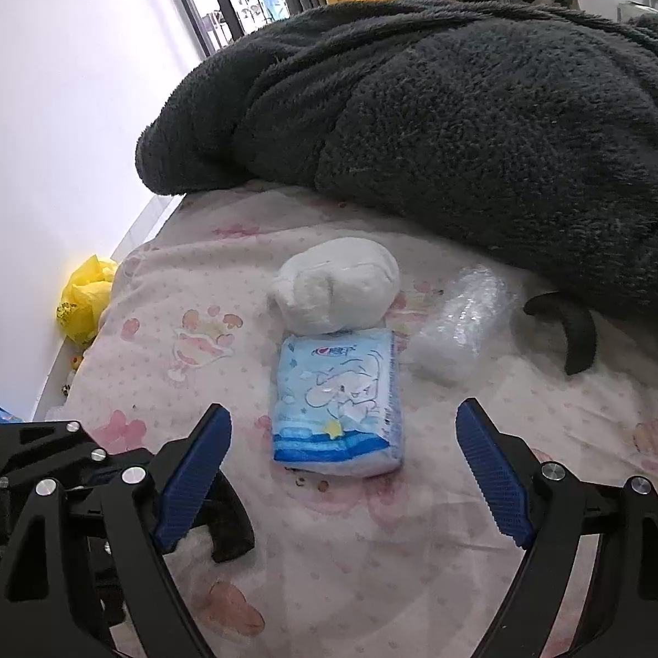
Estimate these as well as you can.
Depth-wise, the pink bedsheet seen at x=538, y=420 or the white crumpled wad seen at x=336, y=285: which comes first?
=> The pink bedsheet is closest.
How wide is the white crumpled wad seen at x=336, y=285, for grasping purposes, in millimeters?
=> Approximately 71 mm.
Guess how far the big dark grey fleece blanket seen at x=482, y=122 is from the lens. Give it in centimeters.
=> Close to 15.2 cm.
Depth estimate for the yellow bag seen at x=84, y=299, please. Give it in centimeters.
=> Close to 86.1 cm.
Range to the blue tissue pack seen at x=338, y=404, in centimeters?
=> Around 14.8 cm.
